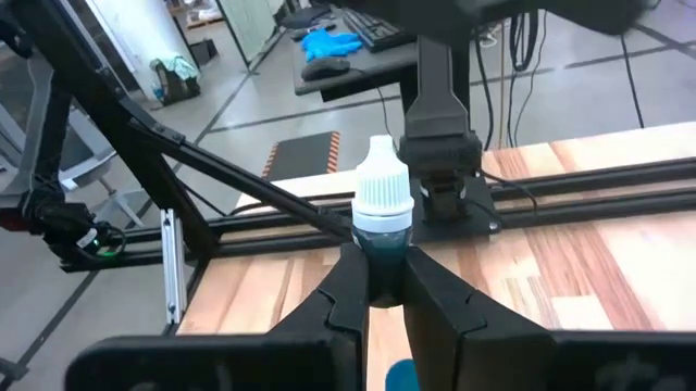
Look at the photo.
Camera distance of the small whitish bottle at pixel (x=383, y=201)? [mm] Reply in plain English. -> From the lens, the small whitish bottle at pixel (x=383, y=201) is about 93 millimeters away.
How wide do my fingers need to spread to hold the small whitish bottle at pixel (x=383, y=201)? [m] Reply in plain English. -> The small whitish bottle at pixel (x=383, y=201) is roughly 0.016 meters across.
